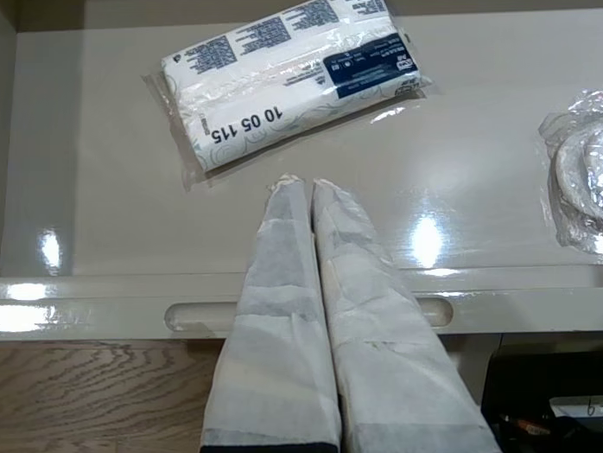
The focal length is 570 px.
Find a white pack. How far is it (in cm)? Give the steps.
Location: (291, 73)
Opposite edges: (263, 18), (307, 132)
Size in the image = sqrt((307 - 263)**2 + (132 - 18)**2) = 122 px
Real size ~ 9.9 cm
Depth = focal length * real size / size in the image = 570 * 9.9 / 122 = 46.3 cm
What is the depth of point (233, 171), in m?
0.46
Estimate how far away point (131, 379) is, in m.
0.83
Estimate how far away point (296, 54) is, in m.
0.44
